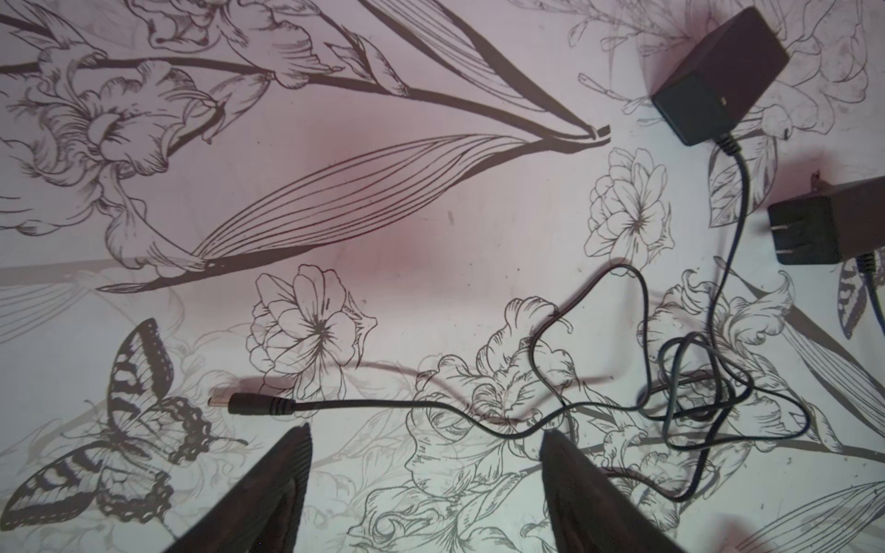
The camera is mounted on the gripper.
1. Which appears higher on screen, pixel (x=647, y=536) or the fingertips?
The fingertips.
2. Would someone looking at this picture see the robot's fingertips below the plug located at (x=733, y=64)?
Yes.
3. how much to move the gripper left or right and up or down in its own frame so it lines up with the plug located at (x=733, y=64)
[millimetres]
Right by 150 mm, up by 103 mm.
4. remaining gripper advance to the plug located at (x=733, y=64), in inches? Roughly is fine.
4 in.
